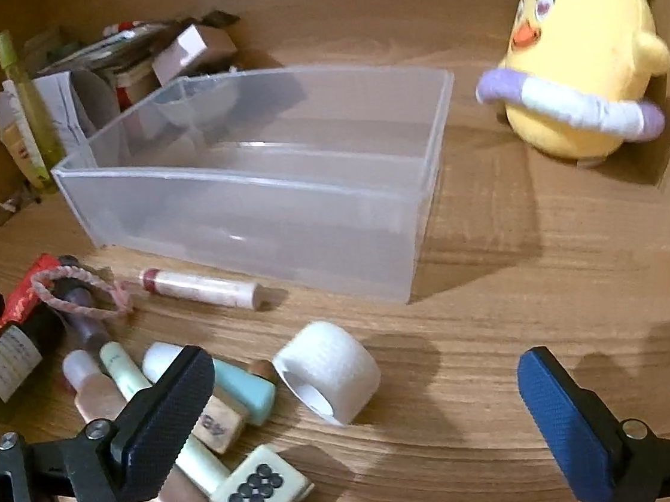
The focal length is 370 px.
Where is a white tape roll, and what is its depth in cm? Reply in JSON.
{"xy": [328, 370], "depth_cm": 12.6}
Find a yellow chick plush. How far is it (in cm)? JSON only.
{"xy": [584, 52], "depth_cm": 19.2}
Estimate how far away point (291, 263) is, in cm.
18.9
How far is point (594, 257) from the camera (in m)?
0.20
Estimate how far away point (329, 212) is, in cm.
15.3
